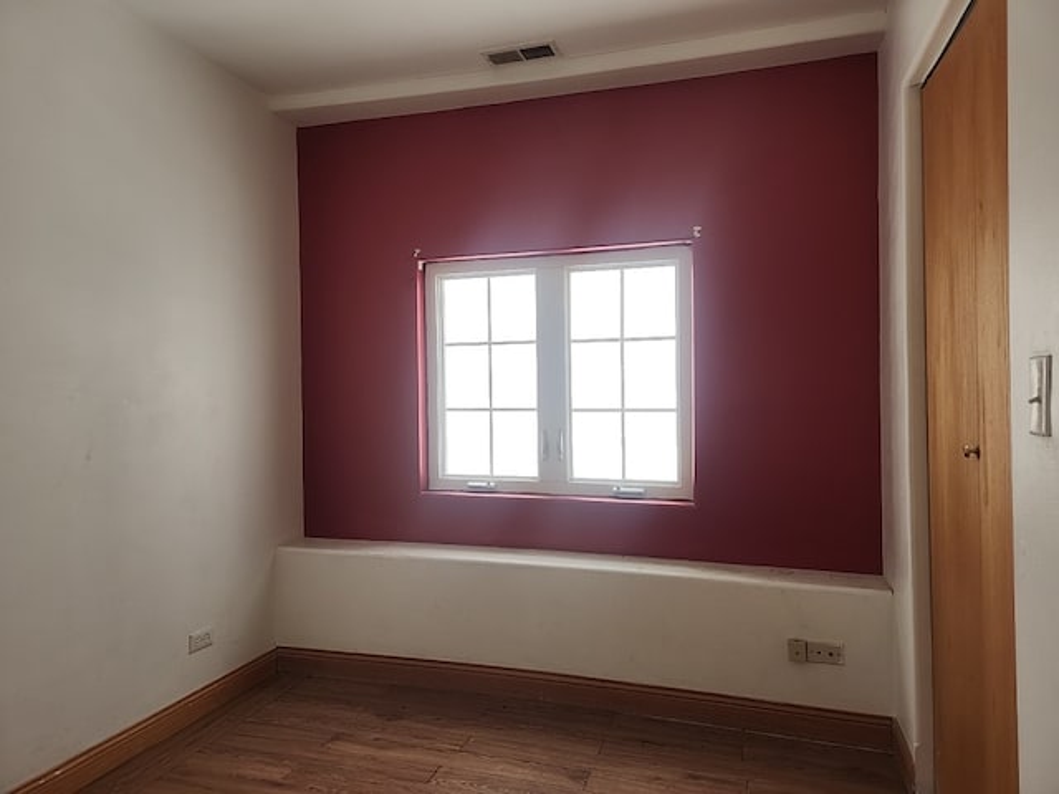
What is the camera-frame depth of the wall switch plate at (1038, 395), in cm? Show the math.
Opposite edges: (1040, 354), (1039, 436)
Real span across the line of sight ≈ 13.2 cm
Span in pixels = √((1040 − 1039)² + (436 − 354)²) = 82 px
Focal length ≈ 700 px
Distance = focal length × real span ÷ span in pixels = 700 × 13.2 ÷ 82 = 112.7 cm
